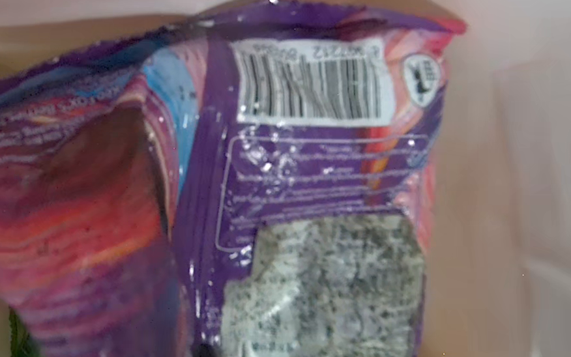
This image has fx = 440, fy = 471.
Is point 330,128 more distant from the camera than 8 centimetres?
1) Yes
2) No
1)
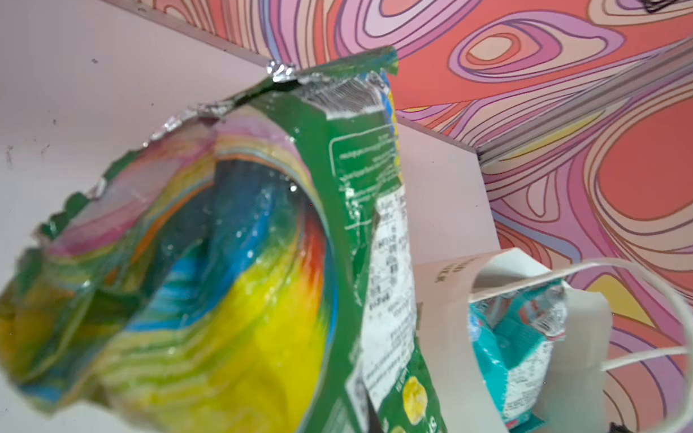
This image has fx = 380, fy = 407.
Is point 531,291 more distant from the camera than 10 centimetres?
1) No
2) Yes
2)
